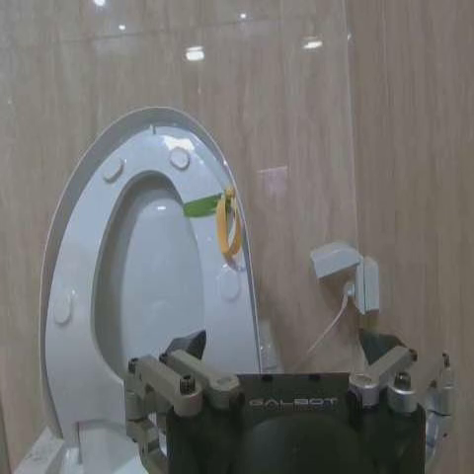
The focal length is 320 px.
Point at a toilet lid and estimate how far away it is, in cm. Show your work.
Location: (137, 276)
Edges: (41, 283), (249, 258)
Apparent size = √((249 − 41)² + (283 − 258)²) = 209 px
Physical size ≈ 37.6 cm
Distance = focal length × physical size ÷ apparent size = 320 × 37.6 ÷ 209 = 57.6 cm
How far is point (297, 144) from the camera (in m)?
0.912
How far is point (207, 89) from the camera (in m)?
0.892
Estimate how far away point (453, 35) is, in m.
0.453
